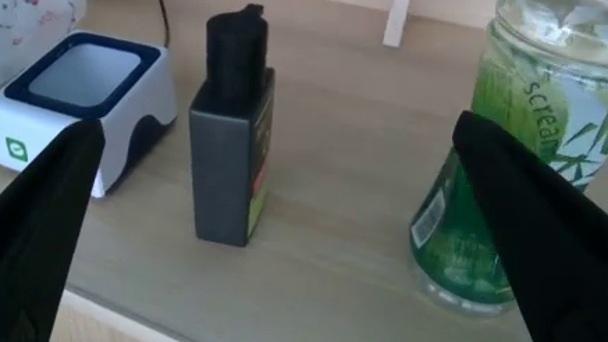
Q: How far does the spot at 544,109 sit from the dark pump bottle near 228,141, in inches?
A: 5.4 inches.
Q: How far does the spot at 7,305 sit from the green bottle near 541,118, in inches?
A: 7.3 inches.
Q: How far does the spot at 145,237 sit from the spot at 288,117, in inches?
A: 6.6 inches.
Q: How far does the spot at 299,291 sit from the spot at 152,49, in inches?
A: 8.2 inches.
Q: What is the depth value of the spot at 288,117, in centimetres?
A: 39.9 centimetres.
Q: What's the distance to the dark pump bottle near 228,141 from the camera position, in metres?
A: 0.230 metres.
